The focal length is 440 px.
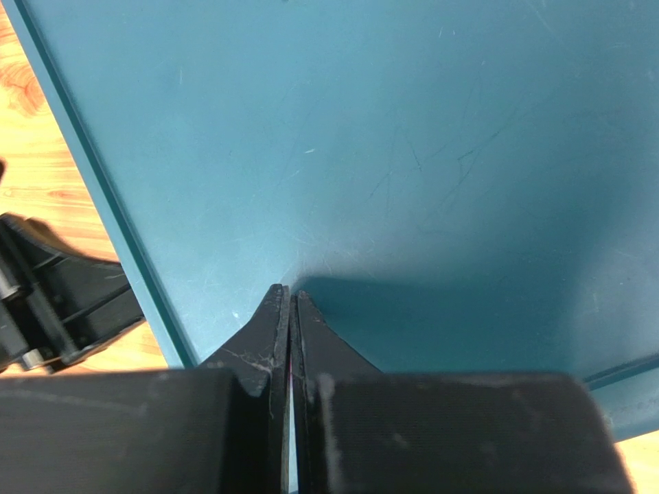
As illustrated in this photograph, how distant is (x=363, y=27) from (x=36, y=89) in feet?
1.422

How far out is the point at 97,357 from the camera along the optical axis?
1.357ft

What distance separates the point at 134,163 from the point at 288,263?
7.9cm

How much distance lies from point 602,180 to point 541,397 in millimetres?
101

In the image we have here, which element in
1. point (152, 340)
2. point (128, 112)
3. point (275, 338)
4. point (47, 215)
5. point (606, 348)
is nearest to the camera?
point (275, 338)

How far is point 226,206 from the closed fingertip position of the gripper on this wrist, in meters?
0.043

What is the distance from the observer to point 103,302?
0.267 m

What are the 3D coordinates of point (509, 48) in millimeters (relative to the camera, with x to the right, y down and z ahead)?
(49, -54, 122)

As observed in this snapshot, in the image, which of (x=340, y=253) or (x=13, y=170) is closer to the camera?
(x=340, y=253)

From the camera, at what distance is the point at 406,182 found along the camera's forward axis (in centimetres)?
13.4

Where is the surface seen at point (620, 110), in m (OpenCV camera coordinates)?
(0.072, -0.034, 0.113)

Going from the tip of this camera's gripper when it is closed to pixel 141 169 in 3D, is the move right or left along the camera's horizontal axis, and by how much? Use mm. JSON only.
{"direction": "left", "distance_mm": 66}

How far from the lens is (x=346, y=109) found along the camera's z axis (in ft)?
0.460

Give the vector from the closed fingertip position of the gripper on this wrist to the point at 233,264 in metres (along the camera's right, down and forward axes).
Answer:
(-0.025, -0.010, 0.010)

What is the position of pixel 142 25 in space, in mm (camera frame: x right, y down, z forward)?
(-74, -87, 169)

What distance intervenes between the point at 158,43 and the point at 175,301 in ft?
0.330

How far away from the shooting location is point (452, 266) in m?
0.131

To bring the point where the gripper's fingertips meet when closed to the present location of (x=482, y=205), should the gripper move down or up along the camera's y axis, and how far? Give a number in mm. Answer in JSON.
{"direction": "up", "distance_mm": 28}

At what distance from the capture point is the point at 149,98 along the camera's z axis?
169mm

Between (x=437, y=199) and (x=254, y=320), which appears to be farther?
(x=437, y=199)

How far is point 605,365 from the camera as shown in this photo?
0.387 ft

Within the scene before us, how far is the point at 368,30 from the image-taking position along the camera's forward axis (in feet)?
0.447

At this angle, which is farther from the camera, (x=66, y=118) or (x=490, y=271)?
(x=66, y=118)

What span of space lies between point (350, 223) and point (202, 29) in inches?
3.60

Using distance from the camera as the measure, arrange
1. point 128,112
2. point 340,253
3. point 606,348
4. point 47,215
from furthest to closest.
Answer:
1. point 47,215
2. point 128,112
3. point 340,253
4. point 606,348

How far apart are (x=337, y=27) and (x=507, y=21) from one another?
0.163 feet

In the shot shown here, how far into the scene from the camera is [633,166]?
4.45 inches
